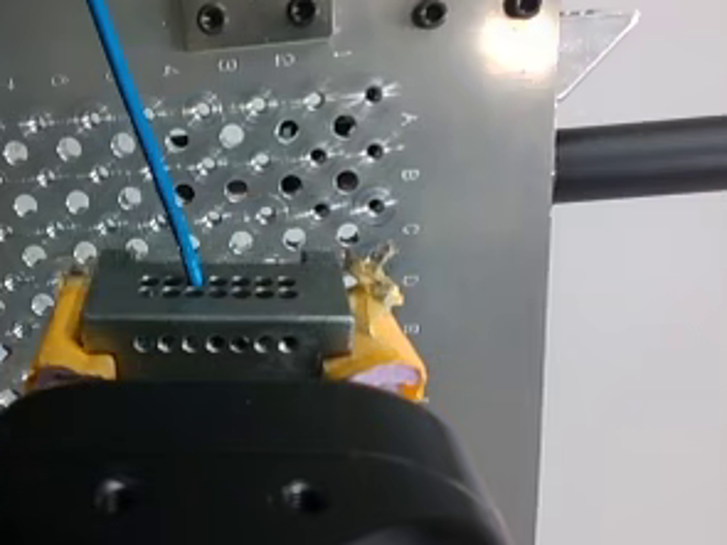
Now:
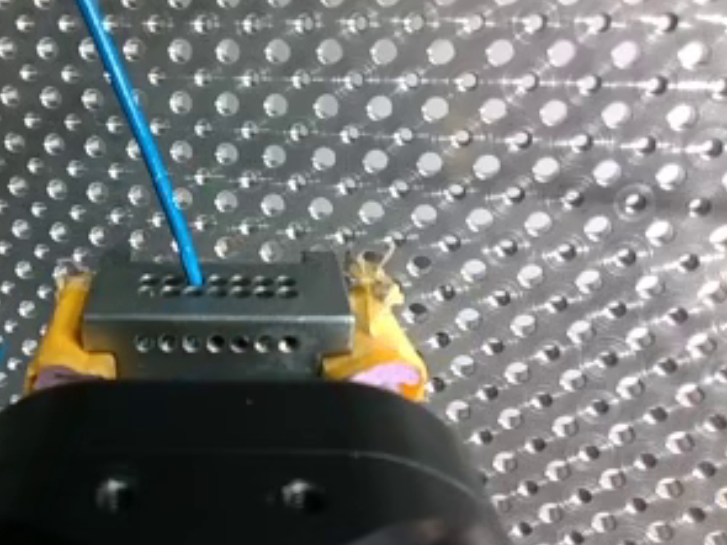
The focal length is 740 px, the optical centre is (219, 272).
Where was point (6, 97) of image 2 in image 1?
out of view
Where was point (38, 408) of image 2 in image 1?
on the gripper
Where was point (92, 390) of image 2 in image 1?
on the gripper
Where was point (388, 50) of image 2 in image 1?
out of view
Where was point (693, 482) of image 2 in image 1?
out of view
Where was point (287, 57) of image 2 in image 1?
out of view
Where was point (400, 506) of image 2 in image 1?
on the gripper
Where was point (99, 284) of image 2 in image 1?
on the gripper
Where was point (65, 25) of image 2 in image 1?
out of view
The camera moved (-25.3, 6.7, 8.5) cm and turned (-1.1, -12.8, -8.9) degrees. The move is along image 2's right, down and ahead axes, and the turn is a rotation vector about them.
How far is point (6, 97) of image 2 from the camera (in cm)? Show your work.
Same point in image 1: out of view, so can't triangulate
Estimated depth ≈ 33.2 cm
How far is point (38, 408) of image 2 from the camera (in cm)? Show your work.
Same point in image 1: it moves with the camera, so can't triangulate
Estimated depth ≈ 8.8 cm
